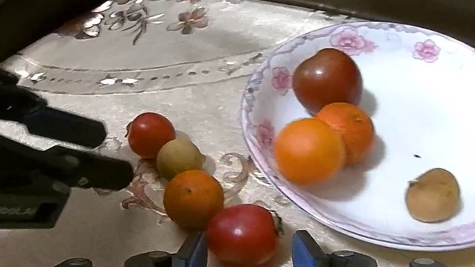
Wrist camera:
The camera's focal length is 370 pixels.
**Question:** Check whether the width of the red tomato at 242,234 is under 6 cm. Reply YES or NO.
**Answer:** YES

